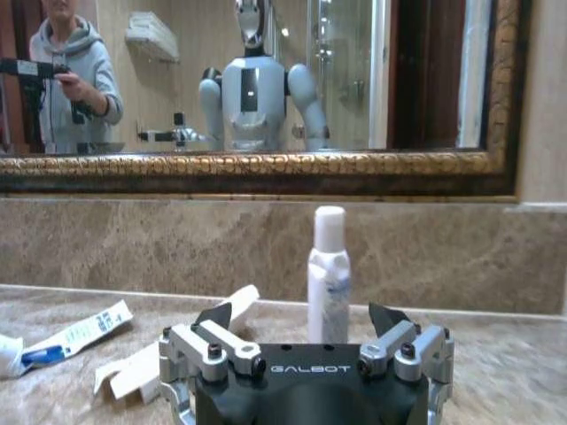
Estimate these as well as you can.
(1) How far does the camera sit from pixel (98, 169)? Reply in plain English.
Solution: 46.8 centimeters, roughly.
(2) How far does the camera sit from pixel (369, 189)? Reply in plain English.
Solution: 42.4 centimeters, roughly.
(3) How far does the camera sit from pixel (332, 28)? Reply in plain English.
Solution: 206.7 centimeters, roughly.
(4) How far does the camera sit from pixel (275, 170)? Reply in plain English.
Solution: 43.0 centimeters, roughly.
